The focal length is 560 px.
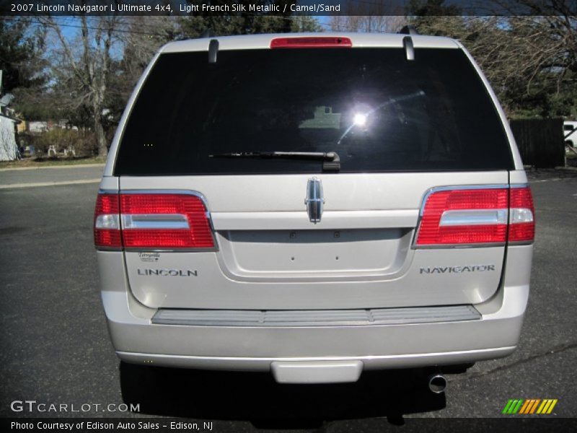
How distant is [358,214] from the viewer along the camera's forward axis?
2447 millimetres

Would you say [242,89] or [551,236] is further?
[551,236]

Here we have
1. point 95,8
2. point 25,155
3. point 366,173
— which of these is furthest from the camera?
point 25,155

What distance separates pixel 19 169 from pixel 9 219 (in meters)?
18.4

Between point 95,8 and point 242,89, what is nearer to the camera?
point 242,89

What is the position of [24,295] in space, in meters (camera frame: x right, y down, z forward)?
(-2.53, 0.76, 5.35)

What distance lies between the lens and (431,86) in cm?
273

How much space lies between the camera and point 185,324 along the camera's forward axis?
2463mm

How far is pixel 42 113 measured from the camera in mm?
45719

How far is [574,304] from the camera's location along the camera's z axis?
484cm

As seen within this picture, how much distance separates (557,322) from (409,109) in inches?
105

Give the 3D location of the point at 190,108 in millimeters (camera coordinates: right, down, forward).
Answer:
(-478, -523, 2711)

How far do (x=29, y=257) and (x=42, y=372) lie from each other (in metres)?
3.85

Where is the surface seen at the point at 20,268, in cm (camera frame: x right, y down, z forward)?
(-311, 60, 649)

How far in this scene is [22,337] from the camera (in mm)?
4250

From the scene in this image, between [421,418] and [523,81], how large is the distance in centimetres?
1844

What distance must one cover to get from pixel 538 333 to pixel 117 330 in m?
3.15

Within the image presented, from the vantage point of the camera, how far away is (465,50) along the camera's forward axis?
2.80 m

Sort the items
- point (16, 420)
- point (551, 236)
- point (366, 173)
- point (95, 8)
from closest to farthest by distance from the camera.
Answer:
point (366, 173)
point (16, 420)
point (551, 236)
point (95, 8)

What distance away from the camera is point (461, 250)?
249 cm

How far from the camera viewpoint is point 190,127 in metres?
2.63

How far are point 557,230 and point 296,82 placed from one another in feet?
23.0

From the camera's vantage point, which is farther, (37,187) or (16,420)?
(37,187)
